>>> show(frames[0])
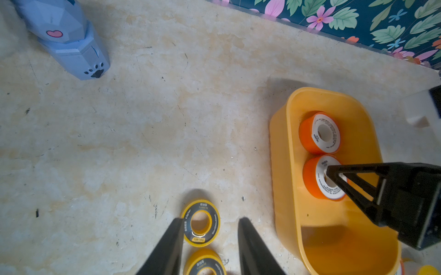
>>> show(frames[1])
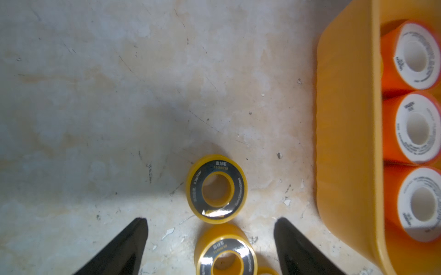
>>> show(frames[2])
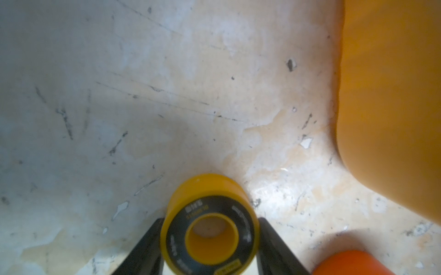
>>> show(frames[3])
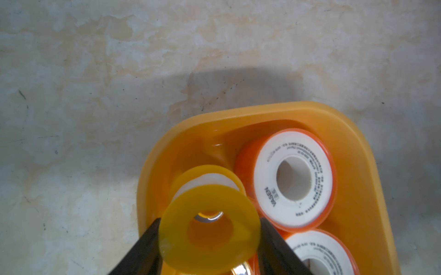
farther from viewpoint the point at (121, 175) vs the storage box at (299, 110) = point at (121, 175)
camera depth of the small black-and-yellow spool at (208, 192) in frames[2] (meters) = 0.076
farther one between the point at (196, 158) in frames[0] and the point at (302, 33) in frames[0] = point at (302, 33) in frames[0]
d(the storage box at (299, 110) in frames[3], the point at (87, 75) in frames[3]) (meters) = 0.205
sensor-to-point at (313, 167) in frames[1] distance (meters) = 0.167
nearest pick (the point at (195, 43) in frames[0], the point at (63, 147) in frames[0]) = point at (63, 147) in frames[0]
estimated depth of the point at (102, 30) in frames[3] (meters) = 0.169
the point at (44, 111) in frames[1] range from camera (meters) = 0.134
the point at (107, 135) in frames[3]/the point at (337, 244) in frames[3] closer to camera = point at (337, 244) in frames[3]
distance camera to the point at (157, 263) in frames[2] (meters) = 0.061
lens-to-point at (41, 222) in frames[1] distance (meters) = 0.129
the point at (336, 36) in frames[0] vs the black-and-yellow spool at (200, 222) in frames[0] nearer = black-and-yellow spool at (200, 222) in frames[0]
